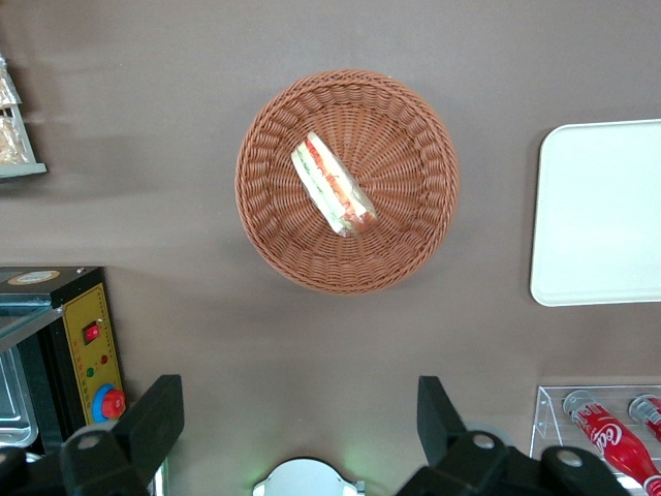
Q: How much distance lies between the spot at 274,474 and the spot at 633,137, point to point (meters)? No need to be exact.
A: About 0.77 metres
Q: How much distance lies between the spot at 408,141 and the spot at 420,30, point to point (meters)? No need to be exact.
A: About 0.14 metres
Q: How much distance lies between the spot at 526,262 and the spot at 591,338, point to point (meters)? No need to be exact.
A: About 0.17 metres
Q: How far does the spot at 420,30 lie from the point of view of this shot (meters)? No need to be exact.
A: About 0.52 metres
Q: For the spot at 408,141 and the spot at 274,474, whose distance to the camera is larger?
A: The spot at 274,474
